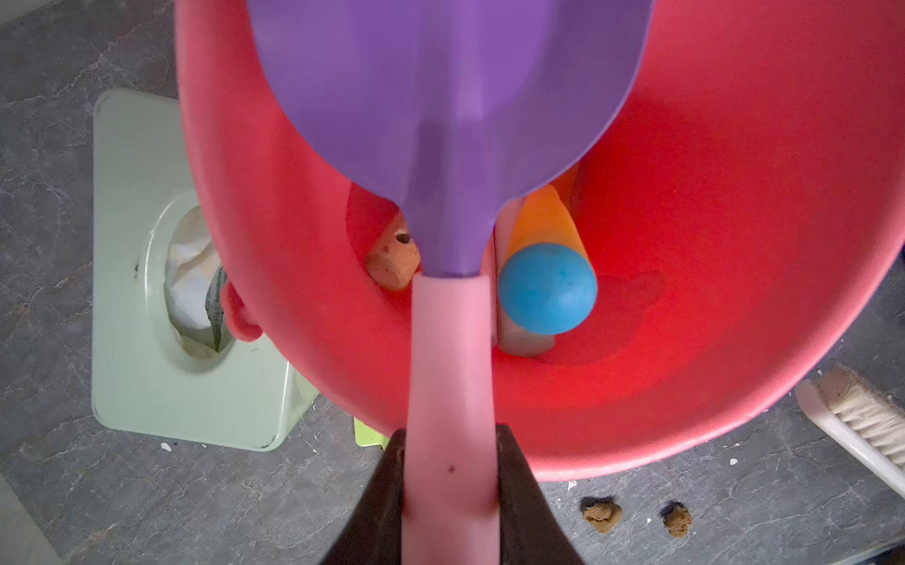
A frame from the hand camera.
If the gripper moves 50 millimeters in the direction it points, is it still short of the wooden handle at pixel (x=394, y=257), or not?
yes

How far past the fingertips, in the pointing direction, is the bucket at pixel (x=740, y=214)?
6.2 centimeters

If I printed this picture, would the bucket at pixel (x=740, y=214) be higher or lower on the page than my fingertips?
higher

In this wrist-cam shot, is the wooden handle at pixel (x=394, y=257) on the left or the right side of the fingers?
left

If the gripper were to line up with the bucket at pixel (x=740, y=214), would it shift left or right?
right

